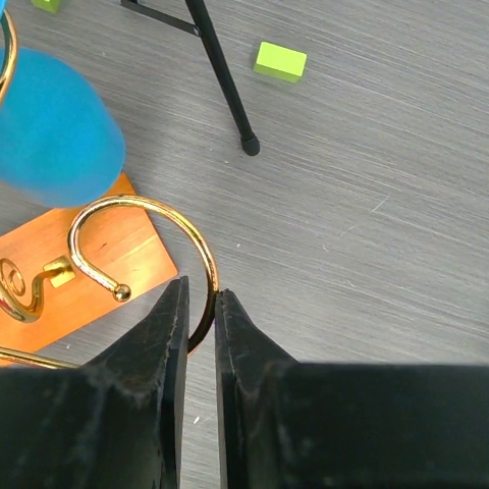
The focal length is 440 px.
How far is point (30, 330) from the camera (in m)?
0.452
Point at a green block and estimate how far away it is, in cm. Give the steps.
Position in the image: (279, 63)
Opposite edges: (257, 56), (304, 69)
Apparent span = sqrt((304 - 257)^2 + (69 - 56)^2) = 49 px
Actual span ≈ 5.1 cm
Distance from the camera = focal length * actual span / apparent span = 440 * 5.1 / 49 = 45.8 cm
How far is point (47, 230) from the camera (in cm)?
44.9
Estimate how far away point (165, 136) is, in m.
0.476
